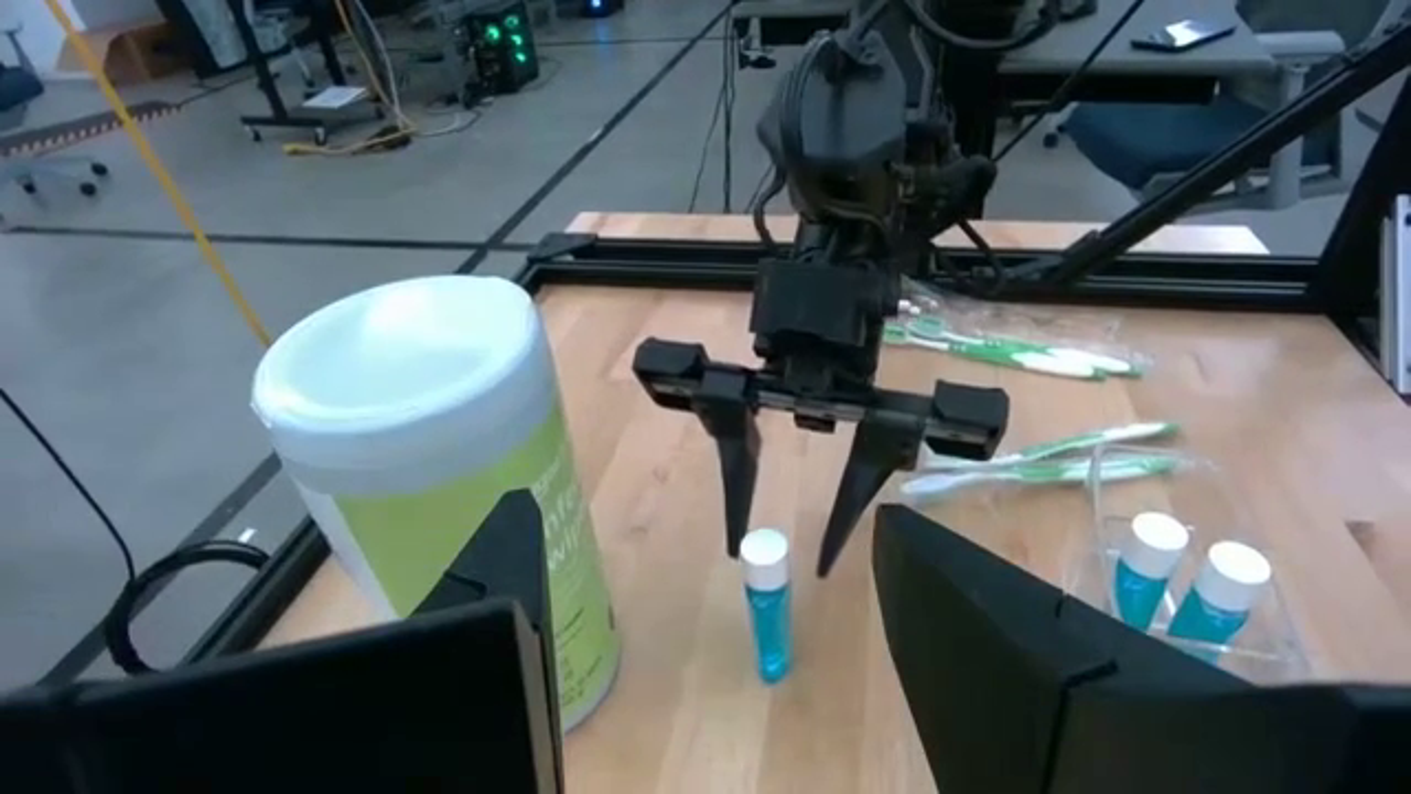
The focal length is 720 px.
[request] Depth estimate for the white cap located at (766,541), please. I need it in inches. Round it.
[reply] Close to 13 inches.
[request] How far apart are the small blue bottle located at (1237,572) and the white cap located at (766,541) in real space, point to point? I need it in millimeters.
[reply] approx 198 millimeters
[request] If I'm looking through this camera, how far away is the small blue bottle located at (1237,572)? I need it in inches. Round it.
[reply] The small blue bottle located at (1237,572) sits about 12 inches away.
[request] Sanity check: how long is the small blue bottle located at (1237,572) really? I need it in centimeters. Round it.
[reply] Best guess, 5 centimeters.
